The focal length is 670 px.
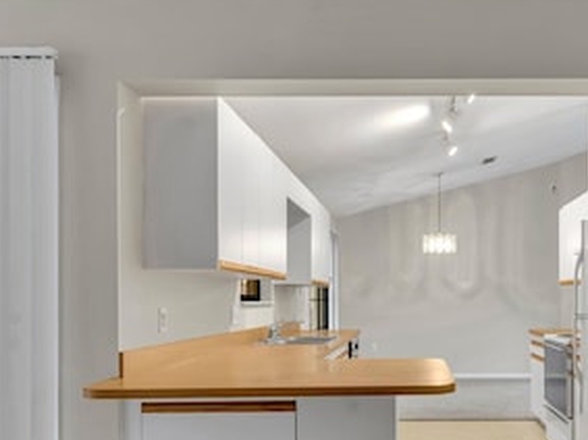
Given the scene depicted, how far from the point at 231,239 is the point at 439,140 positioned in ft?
11.5

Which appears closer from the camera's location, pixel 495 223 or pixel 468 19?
pixel 468 19

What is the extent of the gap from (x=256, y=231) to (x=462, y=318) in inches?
252

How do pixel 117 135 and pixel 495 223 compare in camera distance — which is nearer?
pixel 117 135

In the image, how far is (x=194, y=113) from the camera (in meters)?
3.05

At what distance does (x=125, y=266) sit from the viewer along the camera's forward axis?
2.83m

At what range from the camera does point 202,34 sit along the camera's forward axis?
2.80m

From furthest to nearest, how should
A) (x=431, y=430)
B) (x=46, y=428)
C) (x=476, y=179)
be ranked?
(x=476, y=179)
(x=431, y=430)
(x=46, y=428)

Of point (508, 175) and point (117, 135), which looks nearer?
point (117, 135)

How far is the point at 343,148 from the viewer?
5.36 meters

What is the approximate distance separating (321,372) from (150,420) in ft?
2.24

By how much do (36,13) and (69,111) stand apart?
388 mm

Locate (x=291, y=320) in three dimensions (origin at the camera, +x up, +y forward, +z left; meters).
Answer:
(-0.99, 6.55, 0.00)

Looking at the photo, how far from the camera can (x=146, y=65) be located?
2.82 metres

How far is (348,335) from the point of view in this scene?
6.25 m

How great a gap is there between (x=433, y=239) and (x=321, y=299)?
1.57 m

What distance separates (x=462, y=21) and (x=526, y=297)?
7.37 m

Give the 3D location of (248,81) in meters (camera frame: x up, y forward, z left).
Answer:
(0.52, 2.75, 0.15)

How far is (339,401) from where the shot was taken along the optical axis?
255 centimetres

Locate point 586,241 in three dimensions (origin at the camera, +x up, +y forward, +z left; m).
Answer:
(-0.11, 3.43, -1.59)

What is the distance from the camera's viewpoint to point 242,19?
109 inches

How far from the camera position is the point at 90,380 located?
270 centimetres

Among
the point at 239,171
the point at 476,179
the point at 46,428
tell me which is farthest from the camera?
the point at 476,179
